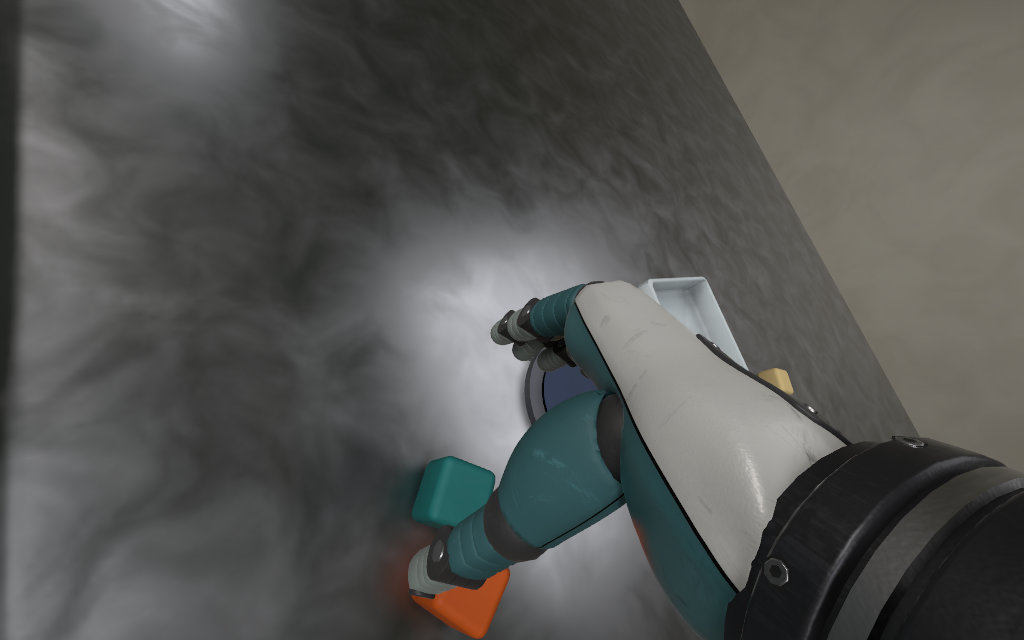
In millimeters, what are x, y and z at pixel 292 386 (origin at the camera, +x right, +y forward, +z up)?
(-140, 252, -42)

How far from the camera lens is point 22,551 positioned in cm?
17.2

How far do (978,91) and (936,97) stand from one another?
170 mm

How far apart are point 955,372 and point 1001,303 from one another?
45.9 centimetres

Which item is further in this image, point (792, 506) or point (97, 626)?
point (97, 626)

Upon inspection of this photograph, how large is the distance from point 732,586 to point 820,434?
3.2 centimetres

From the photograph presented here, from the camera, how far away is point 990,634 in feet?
0.13

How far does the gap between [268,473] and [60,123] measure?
0.801ft

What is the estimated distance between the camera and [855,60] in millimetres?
2691

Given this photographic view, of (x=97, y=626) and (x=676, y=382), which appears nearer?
(x=676, y=382)

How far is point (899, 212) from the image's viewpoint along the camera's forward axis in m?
2.59

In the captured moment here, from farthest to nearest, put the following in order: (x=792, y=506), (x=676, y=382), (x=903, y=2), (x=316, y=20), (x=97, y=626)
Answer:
(x=903, y=2) > (x=316, y=20) > (x=97, y=626) > (x=676, y=382) > (x=792, y=506)

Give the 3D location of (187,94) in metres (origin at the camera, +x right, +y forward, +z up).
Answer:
(-0.234, 0.286, 0.163)

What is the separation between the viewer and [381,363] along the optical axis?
0.950 ft

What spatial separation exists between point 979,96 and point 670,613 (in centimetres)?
356.5

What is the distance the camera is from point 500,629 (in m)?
0.27

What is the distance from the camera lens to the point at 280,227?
287 millimetres

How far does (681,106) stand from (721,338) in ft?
2.02

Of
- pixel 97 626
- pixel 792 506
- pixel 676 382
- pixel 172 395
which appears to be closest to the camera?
pixel 792 506

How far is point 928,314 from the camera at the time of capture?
8.292 feet

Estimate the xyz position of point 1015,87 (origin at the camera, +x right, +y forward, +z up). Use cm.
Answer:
(277.7, 218.7, 128.2)

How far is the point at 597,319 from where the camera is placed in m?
0.12

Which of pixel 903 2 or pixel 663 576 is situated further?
pixel 903 2
